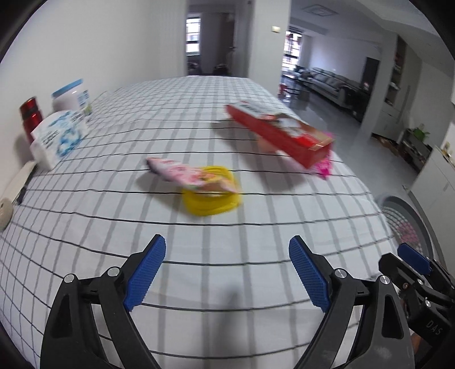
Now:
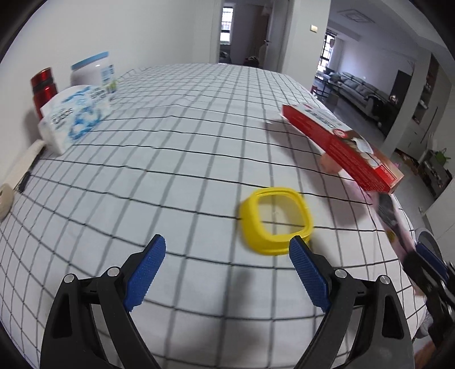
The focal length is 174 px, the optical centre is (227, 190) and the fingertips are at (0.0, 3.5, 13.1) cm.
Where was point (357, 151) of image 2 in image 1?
[279, 127]
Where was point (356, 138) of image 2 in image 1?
[283, 118]
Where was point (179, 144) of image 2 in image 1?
[141, 149]
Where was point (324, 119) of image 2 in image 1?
[256, 109]
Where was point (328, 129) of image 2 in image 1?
[256, 116]
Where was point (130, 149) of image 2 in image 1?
[105, 158]
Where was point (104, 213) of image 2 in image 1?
[87, 203]
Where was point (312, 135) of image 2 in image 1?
[248, 125]
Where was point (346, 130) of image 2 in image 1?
[276, 114]
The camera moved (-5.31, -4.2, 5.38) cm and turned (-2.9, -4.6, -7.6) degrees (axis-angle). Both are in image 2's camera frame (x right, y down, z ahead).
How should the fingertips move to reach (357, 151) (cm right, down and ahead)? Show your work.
Same point in image 1: (279, 127)
Lens distortion: too large to triangulate
Depth by eye ≈ 16.8 cm
Right of the camera ≈ 16.0 cm
Down from the camera ≈ -4.8 cm
Offset = (right, down, depth) − fingertips = (16.0, -4.8, 16.8) − (0.0, 3.5, 13.1) = (16.0, -8.3, 3.7) cm
Between the fingers? no
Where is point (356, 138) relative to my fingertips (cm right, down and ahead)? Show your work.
Same point in image 1: (283, 118)
Lens distortion: too large to triangulate
Depth by eye ≈ 18.6 cm
Right of the camera ≈ 17.9 cm
Down from the camera ≈ -7.2 cm
Offset = (right, down, depth) − fingertips = (17.9, -7.2, 18.6) − (0.0, 3.5, 13.1) = (17.9, -10.7, 5.5) cm
Between the fingers? no
